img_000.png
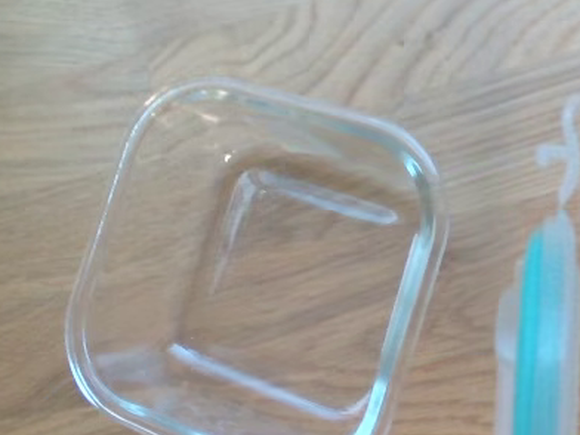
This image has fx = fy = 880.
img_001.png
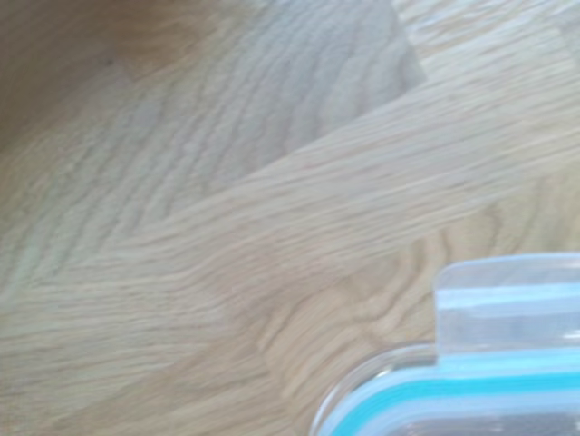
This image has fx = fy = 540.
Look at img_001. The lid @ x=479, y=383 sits 8.0 inches from the camera.
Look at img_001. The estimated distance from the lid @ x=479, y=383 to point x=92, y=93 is 7.3 inches.
